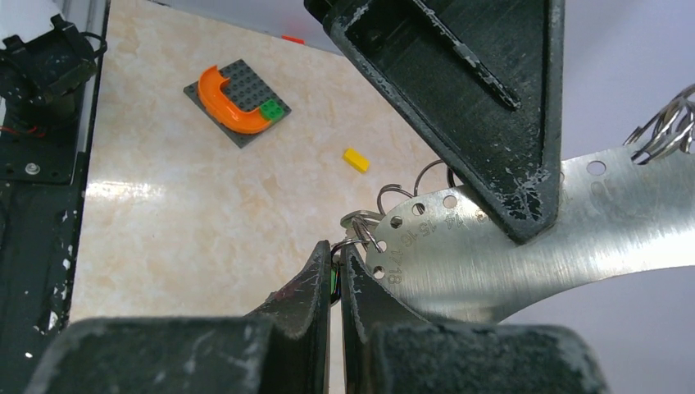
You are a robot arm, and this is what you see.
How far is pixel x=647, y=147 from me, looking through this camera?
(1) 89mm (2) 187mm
1
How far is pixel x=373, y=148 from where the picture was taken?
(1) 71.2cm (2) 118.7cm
1
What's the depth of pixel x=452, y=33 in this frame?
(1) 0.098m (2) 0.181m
1
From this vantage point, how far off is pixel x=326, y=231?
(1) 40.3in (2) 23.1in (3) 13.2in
2
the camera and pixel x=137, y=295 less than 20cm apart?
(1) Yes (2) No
2
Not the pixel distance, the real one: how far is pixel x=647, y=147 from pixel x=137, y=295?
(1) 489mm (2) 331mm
1
